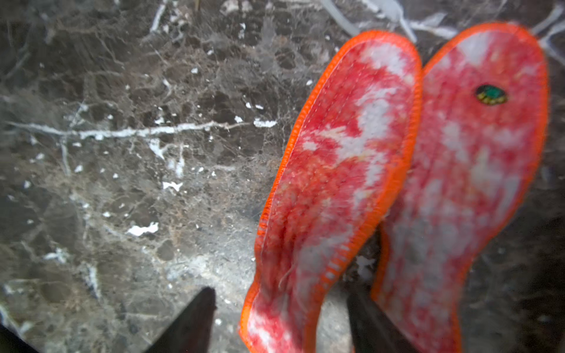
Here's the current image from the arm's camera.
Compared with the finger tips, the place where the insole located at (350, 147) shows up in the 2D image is higher.
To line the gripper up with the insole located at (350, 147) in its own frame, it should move 4.0 cm to the right and 5.3 cm up.
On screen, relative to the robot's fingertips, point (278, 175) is higher.
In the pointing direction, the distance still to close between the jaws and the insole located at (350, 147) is 4.9 cm.
